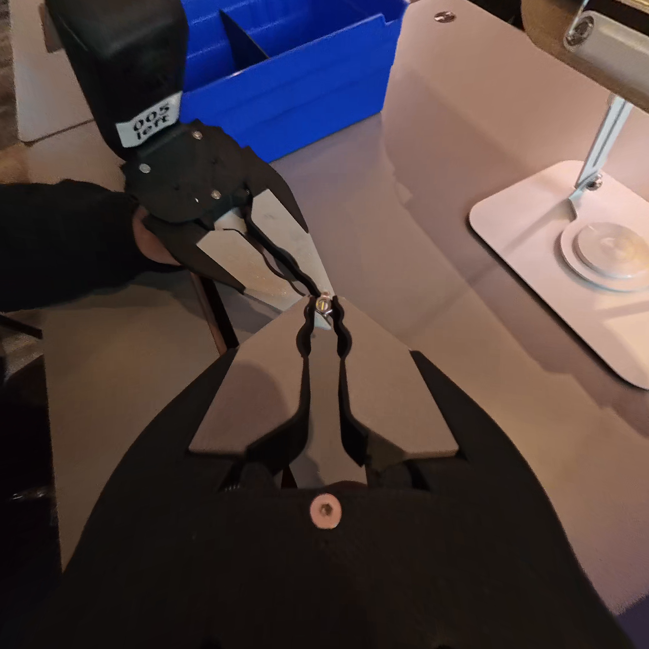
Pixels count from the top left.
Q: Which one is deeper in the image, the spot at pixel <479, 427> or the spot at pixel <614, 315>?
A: spot at pixel <614, 315>
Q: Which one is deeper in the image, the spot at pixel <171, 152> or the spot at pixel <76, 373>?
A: spot at pixel <76, 373>
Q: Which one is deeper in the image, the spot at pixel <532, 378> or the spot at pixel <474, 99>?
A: spot at pixel <474, 99>
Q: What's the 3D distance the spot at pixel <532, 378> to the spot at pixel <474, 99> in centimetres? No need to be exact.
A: 38
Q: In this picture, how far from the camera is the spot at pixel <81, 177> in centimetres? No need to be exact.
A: 37
